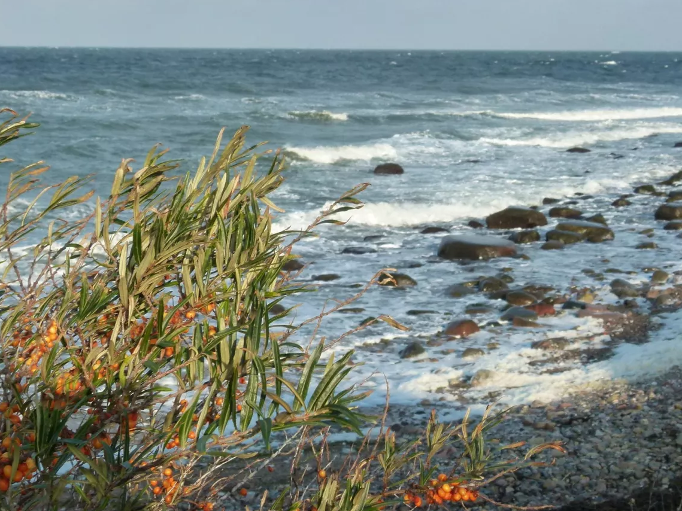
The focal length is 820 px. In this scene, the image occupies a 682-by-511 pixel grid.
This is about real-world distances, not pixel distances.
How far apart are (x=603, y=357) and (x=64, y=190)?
6.81 metres

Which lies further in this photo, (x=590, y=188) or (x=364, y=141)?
(x=364, y=141)

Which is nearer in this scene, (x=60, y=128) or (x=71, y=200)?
(x=71, y=200)

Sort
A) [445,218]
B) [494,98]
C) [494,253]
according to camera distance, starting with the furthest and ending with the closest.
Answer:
1. [494,98]
2. [445,218]
3. [494,253]

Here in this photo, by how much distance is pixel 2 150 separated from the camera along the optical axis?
20.6m

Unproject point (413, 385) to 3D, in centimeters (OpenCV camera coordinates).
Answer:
(68, 122, 773)

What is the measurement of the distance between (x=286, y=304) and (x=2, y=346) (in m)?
7.44

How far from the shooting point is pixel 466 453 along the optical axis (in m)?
2.37

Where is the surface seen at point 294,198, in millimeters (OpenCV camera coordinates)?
(-1057, -1285, 18738)

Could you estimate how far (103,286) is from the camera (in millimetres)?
2175

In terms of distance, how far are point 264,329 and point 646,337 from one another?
24.1 ft

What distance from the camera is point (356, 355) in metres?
8.47

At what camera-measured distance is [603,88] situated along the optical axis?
186 feet

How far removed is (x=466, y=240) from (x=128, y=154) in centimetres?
1331

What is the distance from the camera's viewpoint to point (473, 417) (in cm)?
660

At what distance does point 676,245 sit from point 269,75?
49.1 m

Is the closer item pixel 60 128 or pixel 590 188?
pixel 590 188

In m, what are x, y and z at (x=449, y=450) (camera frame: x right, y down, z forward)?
(0.75, 1.35, 5.69)

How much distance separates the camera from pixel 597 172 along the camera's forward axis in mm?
21858

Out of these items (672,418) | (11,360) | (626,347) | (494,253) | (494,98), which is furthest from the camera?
(494,98)

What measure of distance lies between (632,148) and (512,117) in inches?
370

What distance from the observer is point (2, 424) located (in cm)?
200

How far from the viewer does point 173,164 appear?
7.69 feet
